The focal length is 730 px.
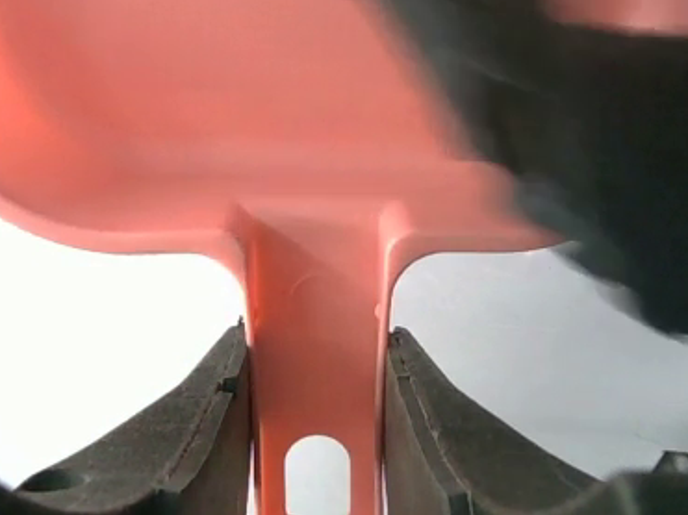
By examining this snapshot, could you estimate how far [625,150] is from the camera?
0.392 ft

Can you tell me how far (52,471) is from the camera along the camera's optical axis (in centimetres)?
7.3

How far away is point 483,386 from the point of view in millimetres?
684

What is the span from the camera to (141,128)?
139 millimetres

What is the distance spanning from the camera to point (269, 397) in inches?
5.22

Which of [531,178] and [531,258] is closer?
[531,178]

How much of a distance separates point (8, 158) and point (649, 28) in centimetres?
11.8

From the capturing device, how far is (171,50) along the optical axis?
0.134 metres

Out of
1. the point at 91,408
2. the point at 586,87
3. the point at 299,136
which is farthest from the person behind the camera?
the point at 91,408

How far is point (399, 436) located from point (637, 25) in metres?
0.090

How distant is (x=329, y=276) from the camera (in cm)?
12.9

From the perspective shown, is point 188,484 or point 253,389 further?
point 253,389

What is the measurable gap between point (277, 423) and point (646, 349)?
0.582 meters

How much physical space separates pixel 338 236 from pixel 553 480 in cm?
6.5

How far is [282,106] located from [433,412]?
6.9 cm

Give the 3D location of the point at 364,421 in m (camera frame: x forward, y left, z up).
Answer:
(0.133, -0.004, -0.030)

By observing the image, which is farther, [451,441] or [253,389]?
[253,389]

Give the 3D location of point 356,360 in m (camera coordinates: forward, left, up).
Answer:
(0.132, -0.002, -0.019)

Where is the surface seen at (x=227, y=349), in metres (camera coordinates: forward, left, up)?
(0.126, 0.020, -0.016)

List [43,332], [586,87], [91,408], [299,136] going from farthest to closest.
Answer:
[91,408], [43,332], [299,136], [586,87]

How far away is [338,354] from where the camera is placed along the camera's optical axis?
0.431 ft

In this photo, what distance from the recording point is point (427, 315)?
64.7 centimetres

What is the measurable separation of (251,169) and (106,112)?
1.17 inches
